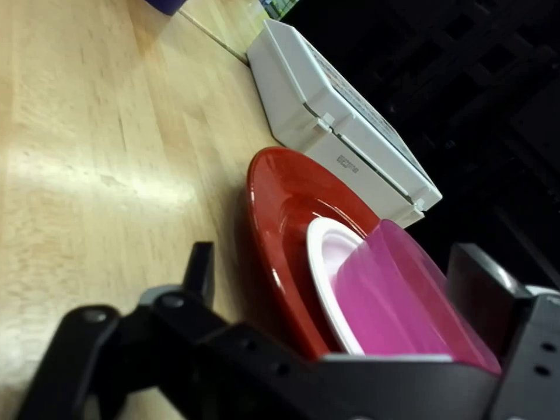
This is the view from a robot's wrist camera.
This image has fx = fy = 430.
### What distance separates the latched white plastic case @ x=346, y=123 from the point at x=140, y=86? Give it in centimetres.
They're about 19.8 centimetres apart.

### Let me know the depth of the latched white plastic case @ x=346, y=123. Give it in centimetres.
The latched white plastic case @ x=346, y=123 sits about 38.7 centimetres away.

### Find the distance between the point at x=422, y=100 and the camera. Give it in centimetres.
Roughly 116.2 centimetres.

### Is the point at x=394, y=374 nearer the camera than the point at x=199, y=211, or is it the reverse?
It's the point at x=394, y=374.

### Depth to the point at x=140, y=86, please. Give it in centimetres.
Looks like 24.9 centimetres.

### What's the distance from my viewpoint to the point at x=86, y=67? Give it in centimetres.
Looks like 21.4 centimetres.

### I'm trying to tell which is farther from the camera, the point at x=151, y=19 or the point at x=65, y=308.
I think the point at x=151, y=19.

